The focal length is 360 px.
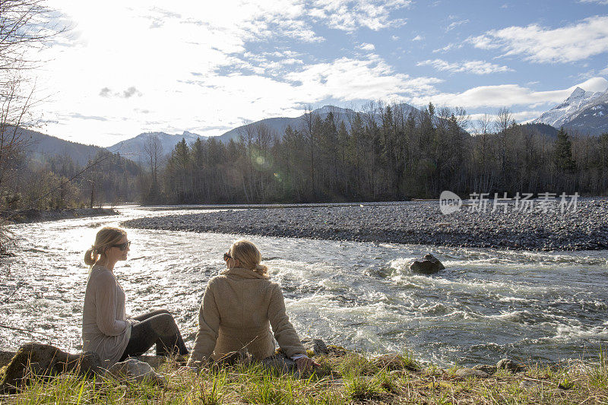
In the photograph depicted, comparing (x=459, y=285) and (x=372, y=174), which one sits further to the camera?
(x=372, y=174)

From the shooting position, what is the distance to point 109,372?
2.73 metres

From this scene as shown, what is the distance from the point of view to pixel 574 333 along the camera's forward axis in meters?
5.52

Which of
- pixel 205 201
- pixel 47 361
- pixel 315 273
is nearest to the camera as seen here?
pixel 47 361

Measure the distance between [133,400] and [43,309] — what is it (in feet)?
21.1

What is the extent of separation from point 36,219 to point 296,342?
36880 millimetres

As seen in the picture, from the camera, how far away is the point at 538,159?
58.7 m

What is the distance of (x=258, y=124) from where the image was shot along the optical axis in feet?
245

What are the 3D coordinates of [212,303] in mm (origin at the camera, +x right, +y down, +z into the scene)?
(-806, 890, 3160)

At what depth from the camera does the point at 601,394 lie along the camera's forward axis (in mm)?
2482

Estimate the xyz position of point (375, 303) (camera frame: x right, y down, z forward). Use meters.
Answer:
(1.46, 2.06, 7.30)

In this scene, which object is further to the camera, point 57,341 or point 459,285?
point 459,285

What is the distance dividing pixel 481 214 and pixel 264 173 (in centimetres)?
4492

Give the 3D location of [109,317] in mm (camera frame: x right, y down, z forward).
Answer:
(-1780, 1055, 3277)

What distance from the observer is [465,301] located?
7211mm

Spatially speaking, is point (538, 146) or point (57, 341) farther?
point (538, 146)

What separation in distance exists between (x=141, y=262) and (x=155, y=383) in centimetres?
1044

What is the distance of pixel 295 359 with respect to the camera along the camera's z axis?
10.0 feet

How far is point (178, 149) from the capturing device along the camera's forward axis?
247 ft

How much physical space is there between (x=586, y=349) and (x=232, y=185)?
62490 mm

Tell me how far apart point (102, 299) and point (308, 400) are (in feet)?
6.84

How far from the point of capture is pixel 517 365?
3.98 meters

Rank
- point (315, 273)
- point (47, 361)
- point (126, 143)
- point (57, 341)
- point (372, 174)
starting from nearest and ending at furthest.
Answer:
point (47, 361) < point (57, 341) < point (126, 143) < point (315, 273) < point (372, 174)
